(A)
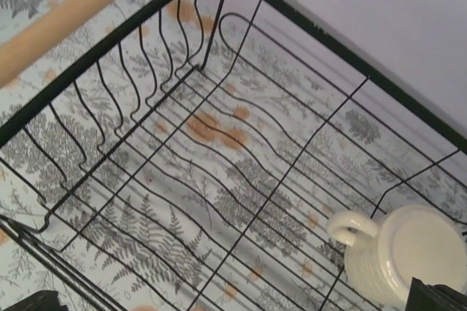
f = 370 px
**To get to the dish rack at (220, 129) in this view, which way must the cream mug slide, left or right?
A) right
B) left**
B) left

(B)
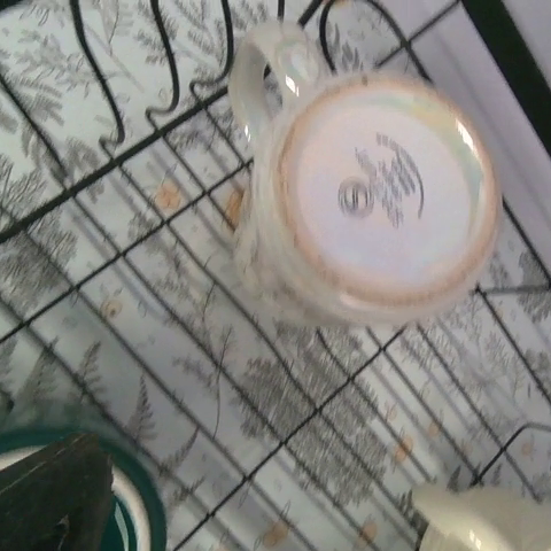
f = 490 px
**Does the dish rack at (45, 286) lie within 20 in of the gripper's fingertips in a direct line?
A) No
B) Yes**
B) Yes

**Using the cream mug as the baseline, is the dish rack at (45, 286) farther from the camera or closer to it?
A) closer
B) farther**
B) farther

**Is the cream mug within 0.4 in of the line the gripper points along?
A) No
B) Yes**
A) No

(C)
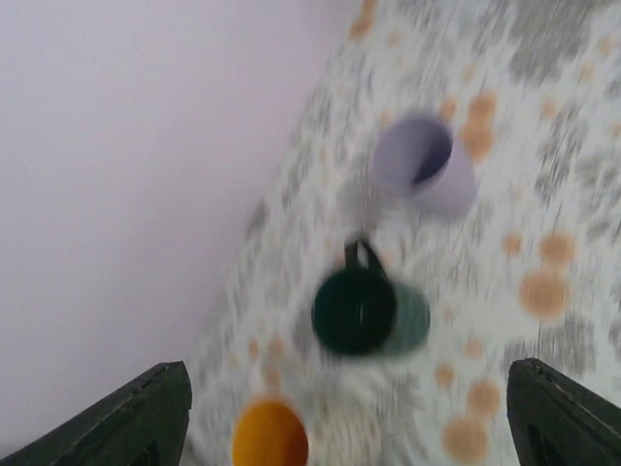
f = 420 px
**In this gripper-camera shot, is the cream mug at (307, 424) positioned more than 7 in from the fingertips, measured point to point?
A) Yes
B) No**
A) Yes

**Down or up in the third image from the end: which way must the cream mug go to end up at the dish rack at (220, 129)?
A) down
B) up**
B) up

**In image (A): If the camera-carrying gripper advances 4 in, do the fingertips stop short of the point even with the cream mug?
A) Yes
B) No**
A) Yes

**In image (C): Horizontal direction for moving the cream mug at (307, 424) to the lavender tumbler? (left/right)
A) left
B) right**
B) right

